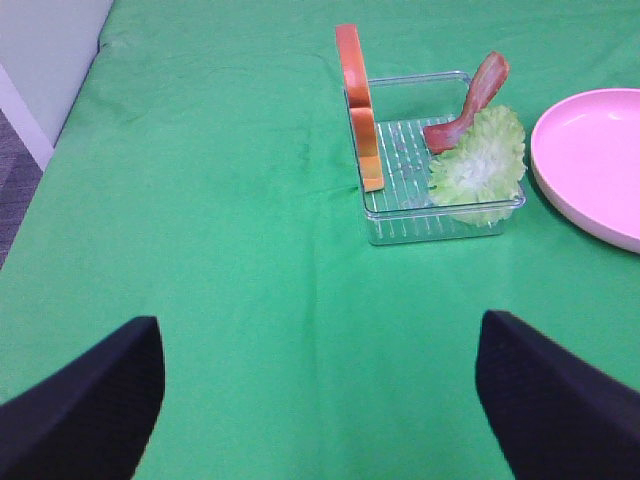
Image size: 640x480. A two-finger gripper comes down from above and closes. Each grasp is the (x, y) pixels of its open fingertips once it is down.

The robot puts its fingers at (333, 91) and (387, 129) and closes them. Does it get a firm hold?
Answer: No

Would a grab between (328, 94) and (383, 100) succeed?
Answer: Yes

